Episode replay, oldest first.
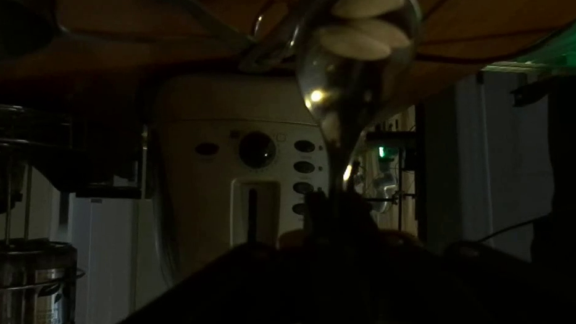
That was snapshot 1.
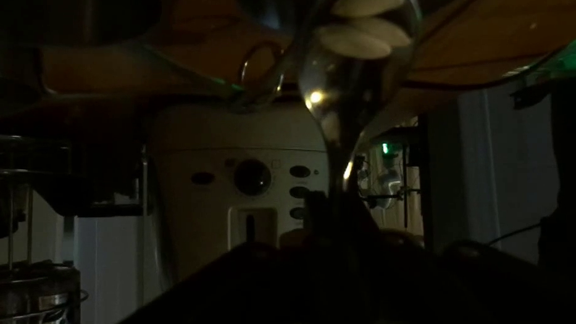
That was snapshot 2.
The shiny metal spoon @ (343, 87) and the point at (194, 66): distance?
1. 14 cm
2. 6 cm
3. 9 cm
1.
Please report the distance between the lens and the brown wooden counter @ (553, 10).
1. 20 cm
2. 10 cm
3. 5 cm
1.
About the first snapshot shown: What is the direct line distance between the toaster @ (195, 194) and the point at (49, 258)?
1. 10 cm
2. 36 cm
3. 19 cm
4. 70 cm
3.
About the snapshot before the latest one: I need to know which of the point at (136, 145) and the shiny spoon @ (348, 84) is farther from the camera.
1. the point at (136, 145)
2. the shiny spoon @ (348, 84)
1.
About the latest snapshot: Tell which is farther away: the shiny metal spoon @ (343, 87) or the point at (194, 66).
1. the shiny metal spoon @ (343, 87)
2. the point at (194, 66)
2.
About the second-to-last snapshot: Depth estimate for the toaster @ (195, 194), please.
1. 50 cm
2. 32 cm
2.
